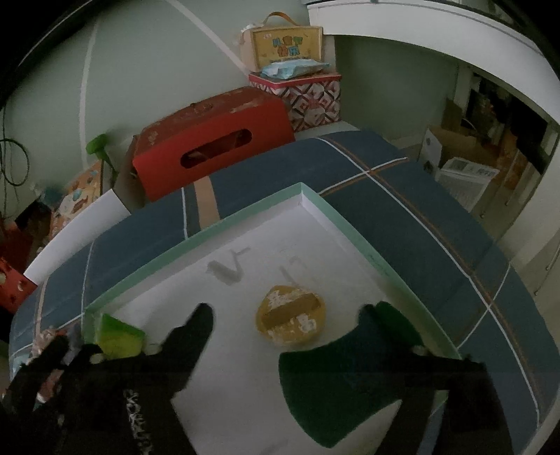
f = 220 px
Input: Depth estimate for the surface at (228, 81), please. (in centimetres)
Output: 47.8 cm from the camera.
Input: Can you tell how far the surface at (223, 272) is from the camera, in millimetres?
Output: Looks like 199 mm.
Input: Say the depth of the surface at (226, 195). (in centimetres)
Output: Approximately 26.7 cm.
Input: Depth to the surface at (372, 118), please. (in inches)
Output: 30.5 in, roughly.
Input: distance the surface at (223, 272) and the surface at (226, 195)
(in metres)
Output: That's roughly 0.115 m.
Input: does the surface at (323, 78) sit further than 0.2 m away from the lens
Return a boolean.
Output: True
